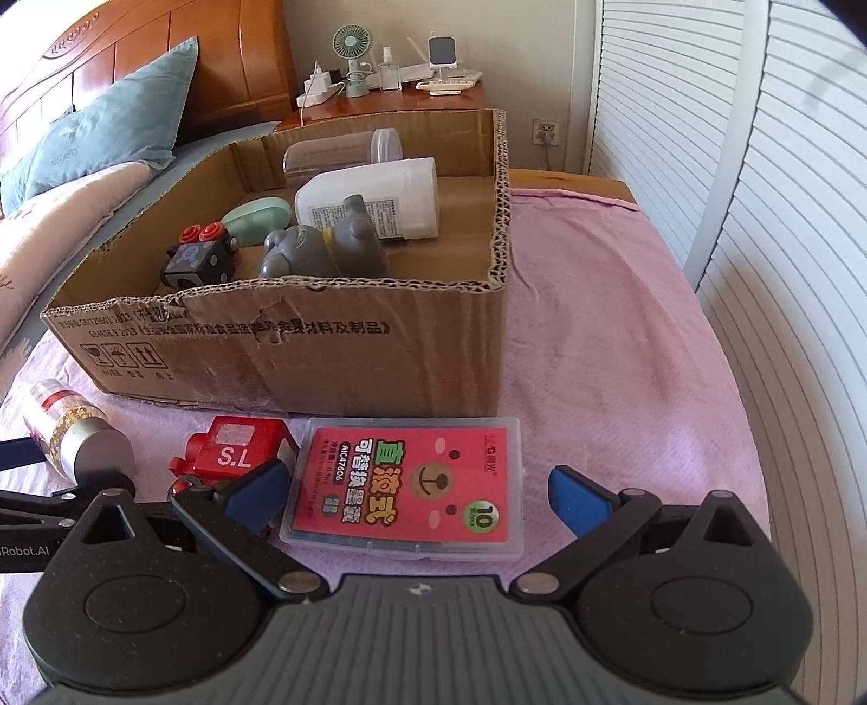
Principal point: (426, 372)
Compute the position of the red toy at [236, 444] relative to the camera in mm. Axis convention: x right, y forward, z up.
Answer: (-74, 151, -29)
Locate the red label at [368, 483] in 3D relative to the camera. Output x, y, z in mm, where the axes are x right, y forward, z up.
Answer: (-17, 131, -37)
